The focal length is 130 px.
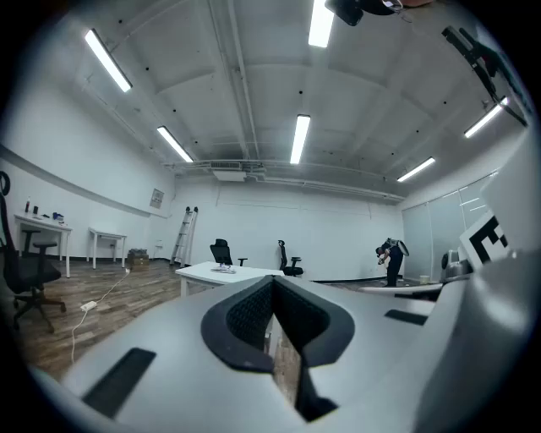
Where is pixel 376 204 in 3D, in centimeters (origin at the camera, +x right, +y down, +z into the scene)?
(367.1, -40.9, 372.7)

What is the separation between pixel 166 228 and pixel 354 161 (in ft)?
21.313

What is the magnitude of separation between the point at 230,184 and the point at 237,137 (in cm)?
161.6

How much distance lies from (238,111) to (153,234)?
161.68 inches

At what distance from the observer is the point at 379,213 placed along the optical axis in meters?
3.652

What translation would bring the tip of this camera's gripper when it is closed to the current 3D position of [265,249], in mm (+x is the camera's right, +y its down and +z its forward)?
(-158, 882, 3333)

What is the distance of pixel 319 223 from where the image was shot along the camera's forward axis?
3.575 meters

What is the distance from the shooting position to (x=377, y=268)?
3.264m

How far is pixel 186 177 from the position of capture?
13.022 ft

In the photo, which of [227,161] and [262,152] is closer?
[227,161]

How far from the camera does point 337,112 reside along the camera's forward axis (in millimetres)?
2077

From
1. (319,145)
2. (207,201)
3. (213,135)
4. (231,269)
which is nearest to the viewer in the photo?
(231,269)

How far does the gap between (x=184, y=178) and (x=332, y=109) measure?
4849 mm

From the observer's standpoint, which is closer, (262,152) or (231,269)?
(231,269)

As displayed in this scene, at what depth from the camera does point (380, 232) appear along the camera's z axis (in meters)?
3.507

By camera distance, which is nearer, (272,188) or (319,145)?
(319,145)

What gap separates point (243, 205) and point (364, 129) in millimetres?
3732

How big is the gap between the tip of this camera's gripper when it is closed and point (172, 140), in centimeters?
311.1

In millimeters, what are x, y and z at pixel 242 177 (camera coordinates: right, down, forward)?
(-823, -1097, 3486)

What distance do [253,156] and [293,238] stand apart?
8.643 ft

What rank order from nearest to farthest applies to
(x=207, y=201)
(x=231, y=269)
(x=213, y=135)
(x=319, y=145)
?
(x=231, y=269), (x=213, y=135), (x=319, y=145), (x=207, y=201)

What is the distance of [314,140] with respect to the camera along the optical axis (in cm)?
295.2

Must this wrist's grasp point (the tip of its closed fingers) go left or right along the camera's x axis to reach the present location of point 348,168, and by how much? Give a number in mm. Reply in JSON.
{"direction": "right", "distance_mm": 1911}

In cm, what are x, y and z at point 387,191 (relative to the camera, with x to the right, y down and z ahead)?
(423.7, -89.1, 368.3)

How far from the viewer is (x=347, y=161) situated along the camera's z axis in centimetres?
354.6

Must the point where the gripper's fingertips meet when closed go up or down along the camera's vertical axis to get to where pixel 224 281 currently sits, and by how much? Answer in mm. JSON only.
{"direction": "down", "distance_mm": 418}

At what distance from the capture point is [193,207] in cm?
373.6
